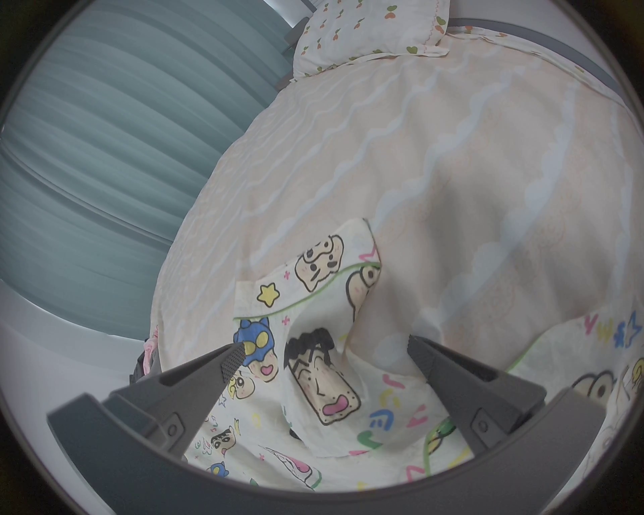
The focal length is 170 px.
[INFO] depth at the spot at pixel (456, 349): 3 inches
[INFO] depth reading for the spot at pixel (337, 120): 8 inches
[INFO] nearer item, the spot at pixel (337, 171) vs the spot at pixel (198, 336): The spot at pixel (337, 171)
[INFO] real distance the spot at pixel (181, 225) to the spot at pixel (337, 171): 41 inches
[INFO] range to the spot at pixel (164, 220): 38 inches
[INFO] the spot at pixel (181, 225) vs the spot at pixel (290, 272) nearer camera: The spot at pixel (290, 272)
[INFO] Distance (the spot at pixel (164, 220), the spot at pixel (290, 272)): 56 inches
